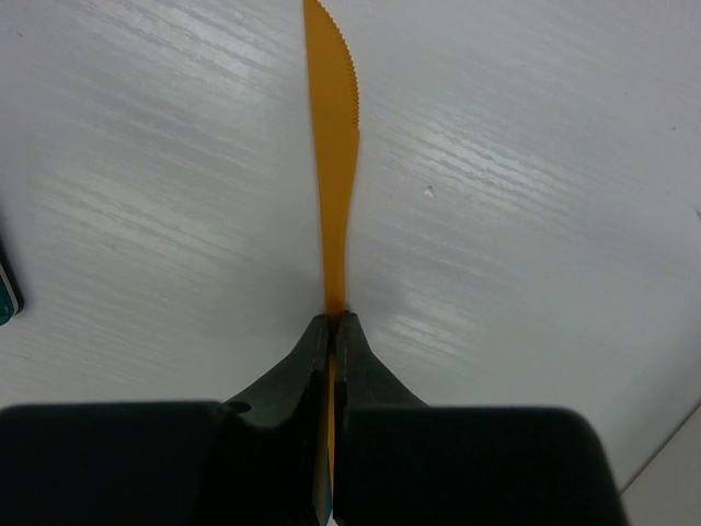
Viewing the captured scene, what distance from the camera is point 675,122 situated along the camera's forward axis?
0.135 metres

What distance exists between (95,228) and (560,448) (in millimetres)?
143

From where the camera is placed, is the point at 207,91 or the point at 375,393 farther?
the point at 207,91

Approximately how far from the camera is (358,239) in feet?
0.465

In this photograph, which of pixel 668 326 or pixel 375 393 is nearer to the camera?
pixel 375 393

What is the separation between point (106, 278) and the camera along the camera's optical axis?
140 millimetres

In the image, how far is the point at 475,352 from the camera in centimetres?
16.0

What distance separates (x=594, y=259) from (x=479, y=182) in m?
0.052

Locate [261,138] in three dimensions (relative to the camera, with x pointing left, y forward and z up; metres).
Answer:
(0.027, 0.128, 0.038)

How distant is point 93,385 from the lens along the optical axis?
15.4 cm

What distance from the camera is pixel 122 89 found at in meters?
0.121

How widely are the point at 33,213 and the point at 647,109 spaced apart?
0.632ft

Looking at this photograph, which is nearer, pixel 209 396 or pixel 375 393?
pixel 375 393

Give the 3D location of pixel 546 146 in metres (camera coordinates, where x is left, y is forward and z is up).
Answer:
(-0.061, 0.135, 0.038)

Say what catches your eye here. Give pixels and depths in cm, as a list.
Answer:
- orange knife [332, 164]: 13.2 cm

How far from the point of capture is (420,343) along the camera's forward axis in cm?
15.7

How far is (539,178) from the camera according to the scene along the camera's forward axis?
0.138m

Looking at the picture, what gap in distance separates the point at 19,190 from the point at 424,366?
5.68 inches
